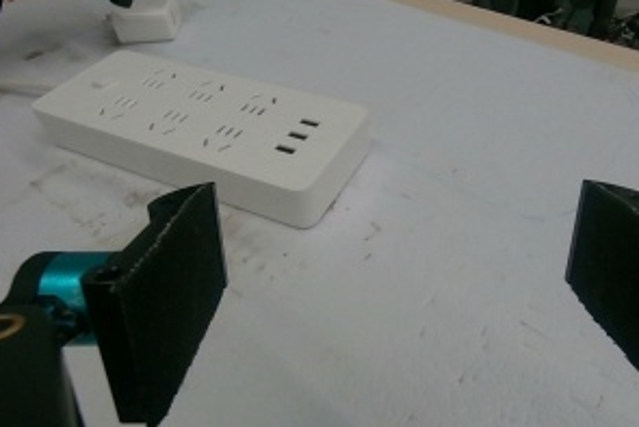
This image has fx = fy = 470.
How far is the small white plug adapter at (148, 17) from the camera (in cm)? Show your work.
Real size ~ 6.0 cm
Edges: (111, 21), (180, 15)
Size in pixels = sqrt((180 - 111)**2 + (21 - 15)**2) = 69 px
Distance from the camera = focal length * real size / size in pixels = 470 * 6.0 / 69 = 40.9 cm
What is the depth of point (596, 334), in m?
0.211
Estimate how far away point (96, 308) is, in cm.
7.2
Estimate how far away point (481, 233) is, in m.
0.256
